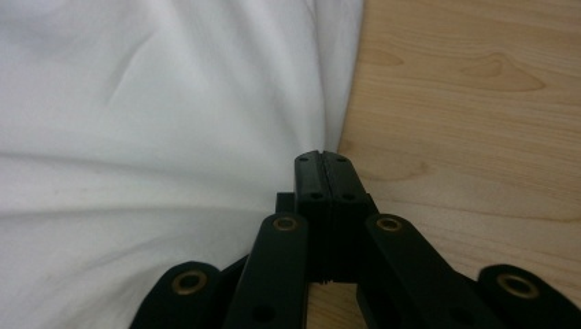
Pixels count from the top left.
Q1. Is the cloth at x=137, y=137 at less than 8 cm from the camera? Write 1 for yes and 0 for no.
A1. 0

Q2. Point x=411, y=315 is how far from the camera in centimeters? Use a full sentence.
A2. Along the camera's viewing axis, point x=411, y=315 is 5.2 cm out.

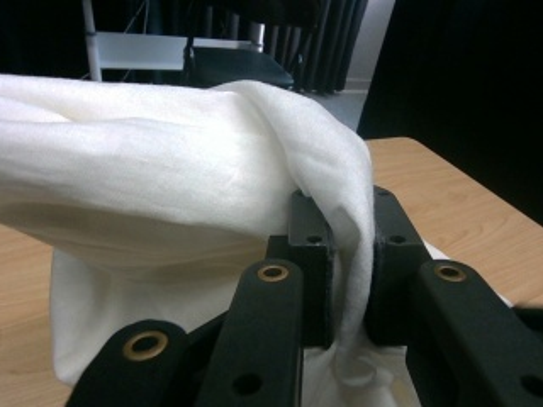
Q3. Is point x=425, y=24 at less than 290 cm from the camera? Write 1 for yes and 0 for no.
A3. 1

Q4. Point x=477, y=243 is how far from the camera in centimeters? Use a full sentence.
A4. Along the camera's viewing axis, point x=477, y=243 is 44.8 cm out.

